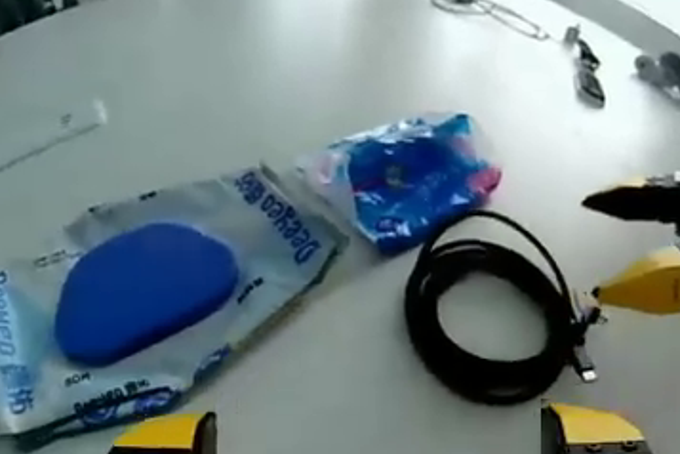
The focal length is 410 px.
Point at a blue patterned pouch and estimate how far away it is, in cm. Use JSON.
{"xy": [408, 172], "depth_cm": 28.1}
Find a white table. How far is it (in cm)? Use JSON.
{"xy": [290, 60], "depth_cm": 43.0}
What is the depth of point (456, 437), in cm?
17.7
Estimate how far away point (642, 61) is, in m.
0.78
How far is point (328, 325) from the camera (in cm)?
21.0
